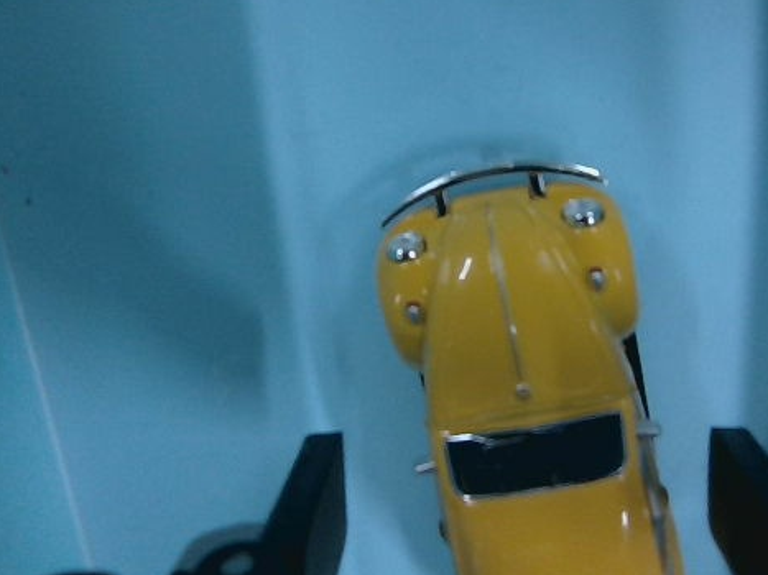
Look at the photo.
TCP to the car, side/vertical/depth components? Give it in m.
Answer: 0.005 m left, 0.044 m up, 0.031 m back
